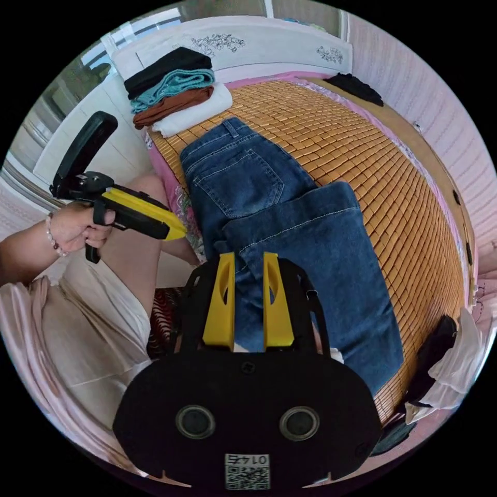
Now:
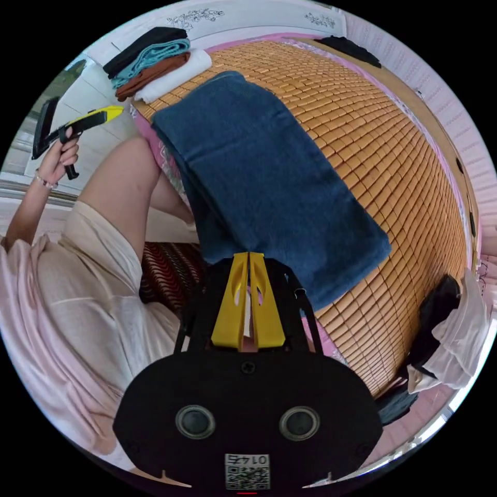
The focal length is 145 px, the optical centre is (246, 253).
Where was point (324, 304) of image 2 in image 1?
hidden
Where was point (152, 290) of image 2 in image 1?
[159, 345]
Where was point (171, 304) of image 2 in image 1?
hidden
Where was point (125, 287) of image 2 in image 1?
[134, 349]
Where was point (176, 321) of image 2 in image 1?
hidden
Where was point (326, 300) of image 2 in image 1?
hidden
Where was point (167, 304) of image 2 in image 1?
hidden
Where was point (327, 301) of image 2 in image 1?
hidden
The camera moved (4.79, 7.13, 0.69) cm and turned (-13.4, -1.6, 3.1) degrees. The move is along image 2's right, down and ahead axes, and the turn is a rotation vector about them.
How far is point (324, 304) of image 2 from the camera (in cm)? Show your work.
In image 1: hidden, so can't triangulate
Depth by eye ≈ 22.3 cm
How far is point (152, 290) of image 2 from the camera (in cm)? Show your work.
In image 1: (159, 345)
Lens distortion: too large to triangulate
Depth by eye ≈ 33.1 cm
